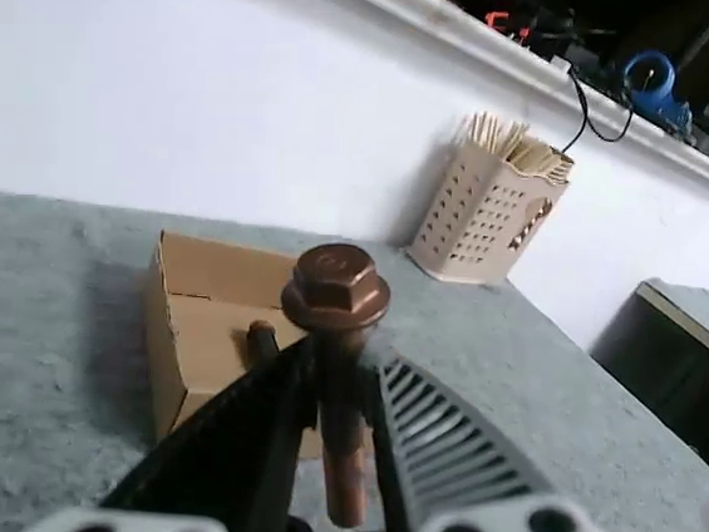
Prompt: Compute the depth of the spot at 600,131 in camera coordinates. Tell me briefly.
Response: The scene depth at the spot at 600,131 is 79.9 cm.

Prompt: So how far away from us is the spot at 139,168 in this picture? Use a full sentence.
Response: The camera sees the spot at 139,168 at a depth of 48.4 cm.

Prompt: the depth at the spot at 221,359? Use a full sentence.
Response: The spot at 221,359 lies at roughly 38.7 cm from the camera.

Prompt: How far from the camera would you say the spot at 378,54 is? Use a full sentence.
Response: In this image, the depth of the spot at 378,54 is roughly 54.3 cm.

